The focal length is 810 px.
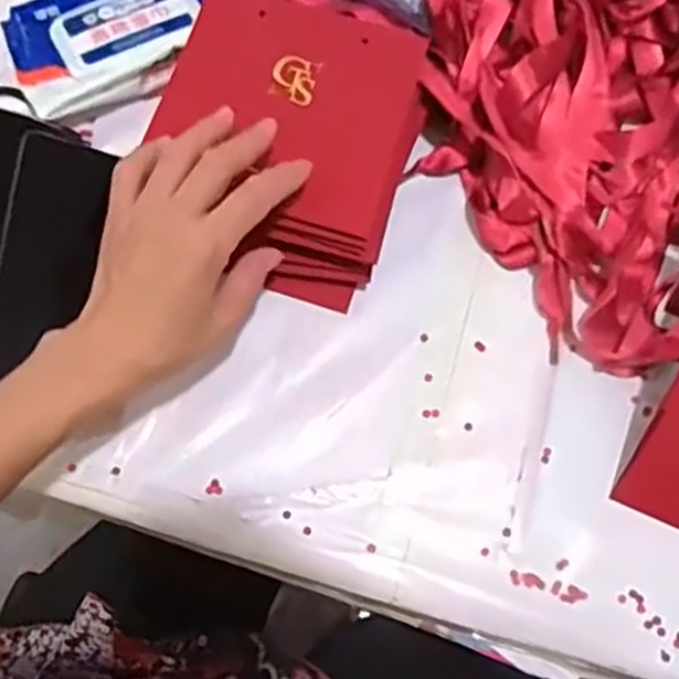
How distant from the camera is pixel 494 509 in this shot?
478 mm

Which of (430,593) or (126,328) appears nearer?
(126,328)

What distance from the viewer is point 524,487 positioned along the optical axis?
0.48 meters

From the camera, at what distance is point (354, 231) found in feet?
1.51

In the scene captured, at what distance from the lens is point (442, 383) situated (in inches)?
19.52

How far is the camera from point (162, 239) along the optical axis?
395 millimetres

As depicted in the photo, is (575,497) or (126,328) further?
(575,497)

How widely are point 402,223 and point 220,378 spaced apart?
0.498ft

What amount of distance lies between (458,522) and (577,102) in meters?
0.27

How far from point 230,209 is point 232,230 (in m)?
0.01

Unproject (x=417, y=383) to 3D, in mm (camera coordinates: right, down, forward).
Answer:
(48, 27, 495)

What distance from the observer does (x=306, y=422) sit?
489 mm

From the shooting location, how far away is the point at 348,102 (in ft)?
1.57

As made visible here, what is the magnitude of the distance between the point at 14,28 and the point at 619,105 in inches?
15.72

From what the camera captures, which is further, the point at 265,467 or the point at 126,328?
the point at 265,467

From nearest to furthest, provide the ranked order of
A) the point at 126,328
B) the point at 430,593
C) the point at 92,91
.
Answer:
1. the point at 126,328
2. the point at 430,593
3. the point at 92,91

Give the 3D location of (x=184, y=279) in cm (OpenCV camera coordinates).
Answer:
(-7.5, -2.9, 39.0)

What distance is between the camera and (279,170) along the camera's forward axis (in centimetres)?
42.6

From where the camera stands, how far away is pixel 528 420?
0.49m

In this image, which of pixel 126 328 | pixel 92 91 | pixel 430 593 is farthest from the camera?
pixel 92 91

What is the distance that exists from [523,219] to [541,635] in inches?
9.65

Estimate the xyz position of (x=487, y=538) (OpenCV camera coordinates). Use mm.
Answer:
(86, 116, 472)

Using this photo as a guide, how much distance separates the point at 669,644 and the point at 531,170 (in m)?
0.28
